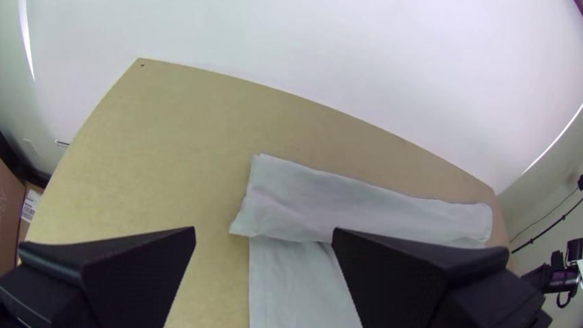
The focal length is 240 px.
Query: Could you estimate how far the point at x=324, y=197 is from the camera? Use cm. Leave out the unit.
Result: 33.4
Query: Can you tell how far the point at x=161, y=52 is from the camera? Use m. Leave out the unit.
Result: 0.368
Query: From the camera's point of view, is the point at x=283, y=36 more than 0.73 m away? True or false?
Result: False.
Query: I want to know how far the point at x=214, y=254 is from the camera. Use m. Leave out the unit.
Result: 0.231
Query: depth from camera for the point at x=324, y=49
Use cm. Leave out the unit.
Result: 38.9
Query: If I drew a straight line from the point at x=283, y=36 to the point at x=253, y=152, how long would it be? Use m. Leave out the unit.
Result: 0.212
